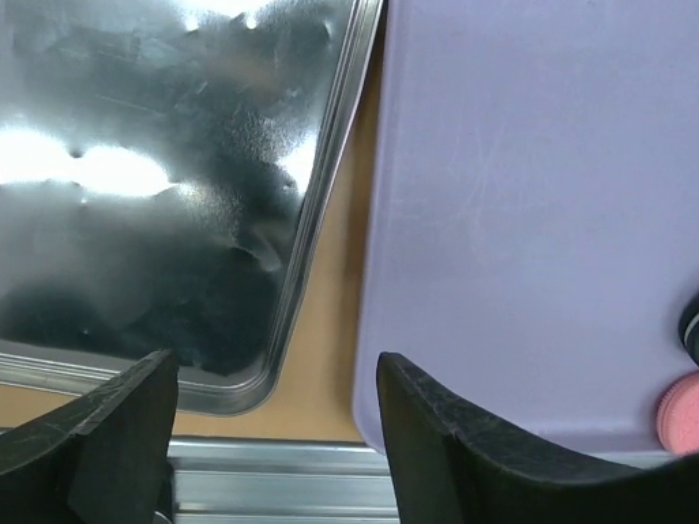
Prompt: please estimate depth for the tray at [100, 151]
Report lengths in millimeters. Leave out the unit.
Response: 175

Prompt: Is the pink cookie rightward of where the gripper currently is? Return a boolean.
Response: true

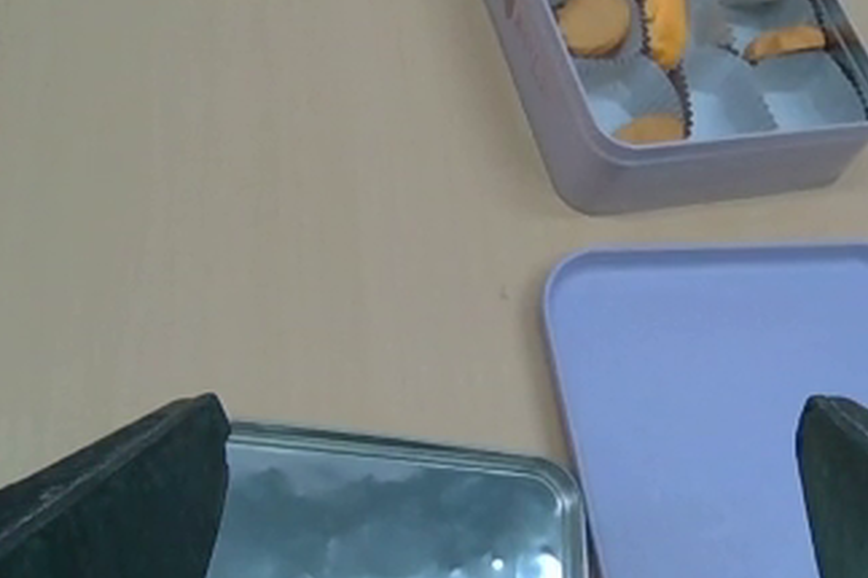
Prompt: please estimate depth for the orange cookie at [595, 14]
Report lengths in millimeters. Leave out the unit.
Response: 557

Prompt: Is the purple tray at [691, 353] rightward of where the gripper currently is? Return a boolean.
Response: true

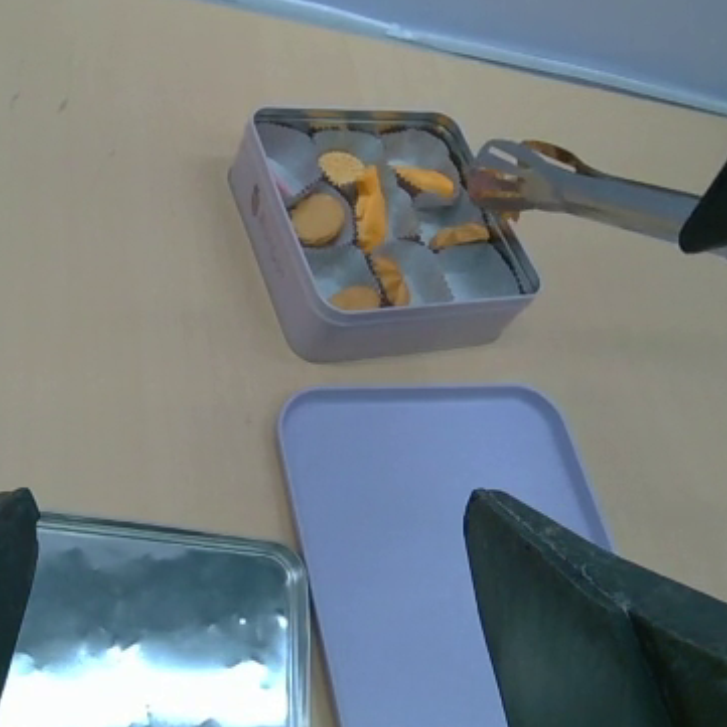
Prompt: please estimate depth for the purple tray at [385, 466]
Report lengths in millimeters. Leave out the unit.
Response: 509

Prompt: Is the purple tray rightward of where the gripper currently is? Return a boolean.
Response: true

